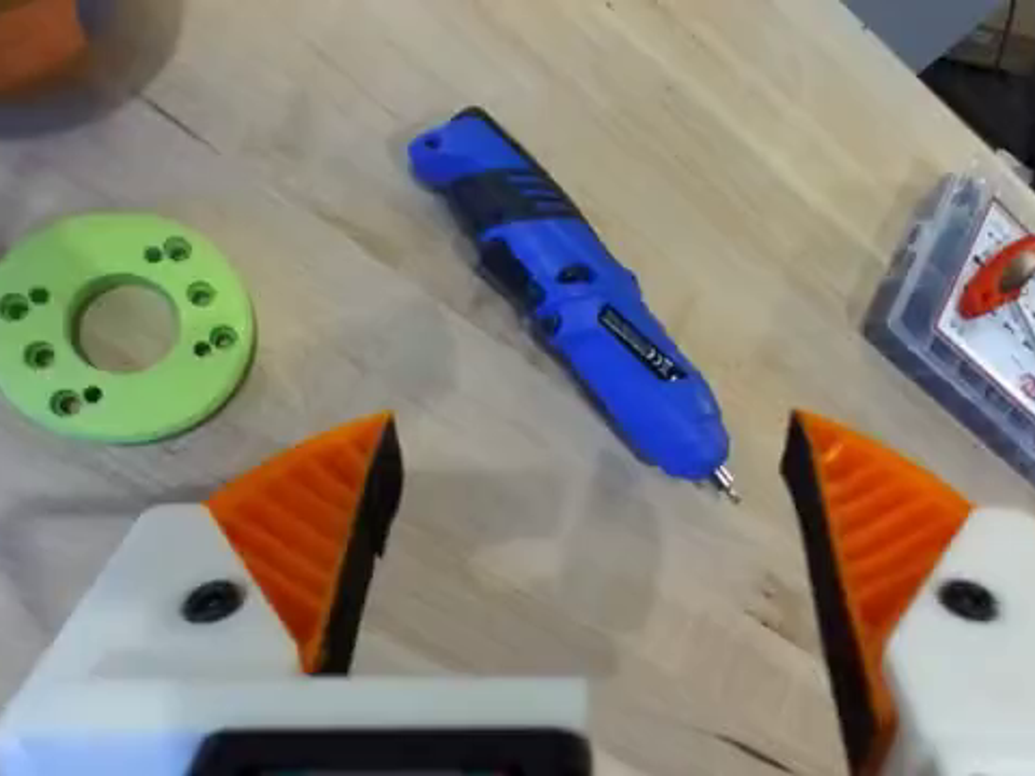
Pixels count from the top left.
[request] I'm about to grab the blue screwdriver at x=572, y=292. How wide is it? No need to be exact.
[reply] Approximately 2 inches.
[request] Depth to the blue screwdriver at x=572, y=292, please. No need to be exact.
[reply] It's about 14 inches away.
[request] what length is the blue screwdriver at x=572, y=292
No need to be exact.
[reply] Roughly 9 inches.
